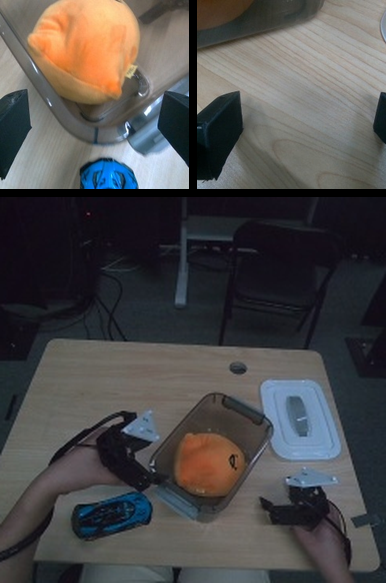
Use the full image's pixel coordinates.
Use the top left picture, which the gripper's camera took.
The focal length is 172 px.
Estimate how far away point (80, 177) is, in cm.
20.0
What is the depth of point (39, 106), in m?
0.250
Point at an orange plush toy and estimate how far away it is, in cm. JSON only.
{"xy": [85, 50], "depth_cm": 17.1}
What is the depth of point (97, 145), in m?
0.229
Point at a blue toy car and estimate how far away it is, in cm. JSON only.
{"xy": [108, 175], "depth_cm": 19.6}
